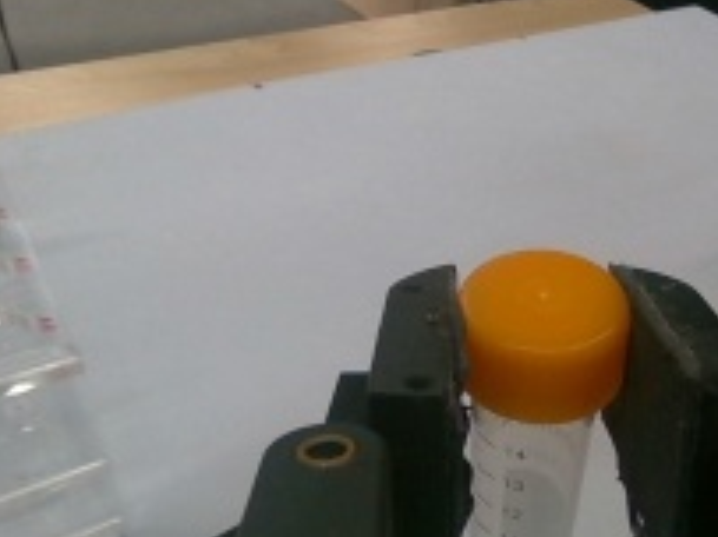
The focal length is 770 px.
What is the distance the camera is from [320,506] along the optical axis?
0.210 feet

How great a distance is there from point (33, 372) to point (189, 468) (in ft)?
0.26

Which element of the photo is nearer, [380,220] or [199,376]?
[199,376]

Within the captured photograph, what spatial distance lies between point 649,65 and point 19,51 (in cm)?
176.1

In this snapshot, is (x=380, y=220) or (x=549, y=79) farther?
(x=549, y=79)

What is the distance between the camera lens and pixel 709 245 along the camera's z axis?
0.35 metres

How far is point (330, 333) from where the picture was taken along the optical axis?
0.961 ft

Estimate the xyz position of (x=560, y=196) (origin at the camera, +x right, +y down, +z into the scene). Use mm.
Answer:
(102, -36, 379)

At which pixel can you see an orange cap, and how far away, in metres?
[546,330], 0.085 metres

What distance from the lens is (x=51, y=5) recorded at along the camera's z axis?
2.16 m

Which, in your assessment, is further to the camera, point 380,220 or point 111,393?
point 380,220

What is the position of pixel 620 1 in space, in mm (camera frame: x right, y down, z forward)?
(230, -234, 665)

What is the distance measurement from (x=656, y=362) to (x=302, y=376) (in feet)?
0.67

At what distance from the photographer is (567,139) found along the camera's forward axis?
425 millimetres

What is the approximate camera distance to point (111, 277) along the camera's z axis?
0.31 metres

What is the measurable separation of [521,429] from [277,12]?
7.553 ft

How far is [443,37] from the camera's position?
56.8 cm

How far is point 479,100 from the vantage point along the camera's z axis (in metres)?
0.45
